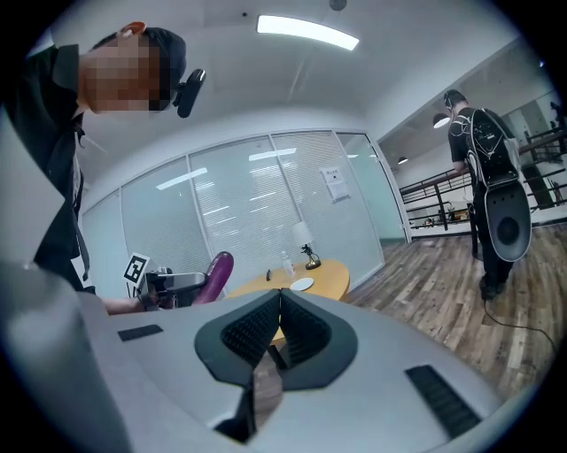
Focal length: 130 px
**What distance is the point at (322, 148) from the camera at (m)?**
1.78 metres

**Say how far the point at (312, 232) is from the point at (340, 155). [m]**
1.30 metres

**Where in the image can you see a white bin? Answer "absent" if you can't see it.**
absent

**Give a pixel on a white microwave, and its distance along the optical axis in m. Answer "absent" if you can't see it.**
absent

**Is an eggplant visible? Write 1 for yes and 0 for no.**
1

**I'd like the distance from the camera to the table. [m]
Answer "absent" if you can't see it.**
0.75 metres

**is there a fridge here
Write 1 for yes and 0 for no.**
0

